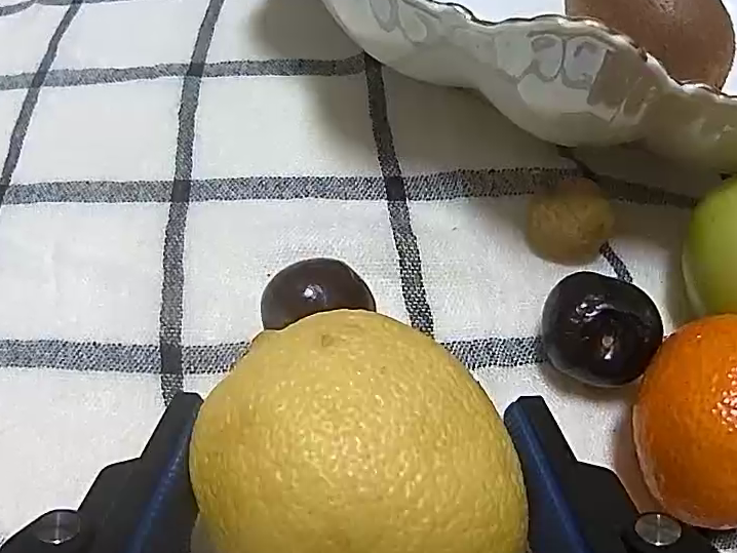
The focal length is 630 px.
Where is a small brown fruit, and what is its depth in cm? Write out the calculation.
Location: (570, 218)
Edge pixels: (537, 255), (599, 186)
Apparent size = sqrt((599 - 537)^2 + (255 - 186)^2) = 93 px
True size ≈ 2.5 cm
Distance from the camera = focal length * true size / apparent size = 630 * 2.5 / 93 = 16.9 cm
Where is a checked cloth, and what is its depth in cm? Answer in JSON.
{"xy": [5, 268], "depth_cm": 16.0}
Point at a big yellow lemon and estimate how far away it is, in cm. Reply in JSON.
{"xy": [358, 478], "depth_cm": 8.3}
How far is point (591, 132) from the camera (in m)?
0.150
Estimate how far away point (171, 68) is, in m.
0.209
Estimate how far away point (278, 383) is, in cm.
9.3
